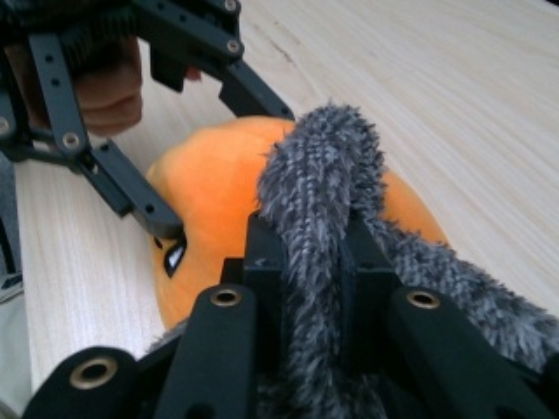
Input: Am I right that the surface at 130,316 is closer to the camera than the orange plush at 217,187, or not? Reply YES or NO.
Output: NO
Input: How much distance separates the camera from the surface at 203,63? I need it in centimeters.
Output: approximately 16.2 centimeters
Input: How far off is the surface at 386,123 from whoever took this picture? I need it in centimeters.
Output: approximately 31.9 centimeters
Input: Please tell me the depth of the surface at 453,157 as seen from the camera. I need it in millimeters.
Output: approximately 293 millimeters
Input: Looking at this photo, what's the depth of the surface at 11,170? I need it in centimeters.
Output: approximately 118.6 centimeters
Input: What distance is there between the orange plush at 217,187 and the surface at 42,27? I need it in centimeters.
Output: approximately 9.7 centimeters
